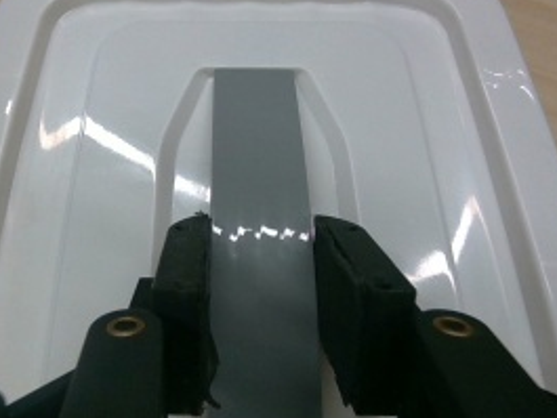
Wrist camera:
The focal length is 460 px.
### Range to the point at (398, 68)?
186 millimetres

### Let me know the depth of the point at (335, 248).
90 millimetres

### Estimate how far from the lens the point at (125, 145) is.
149 millimetres

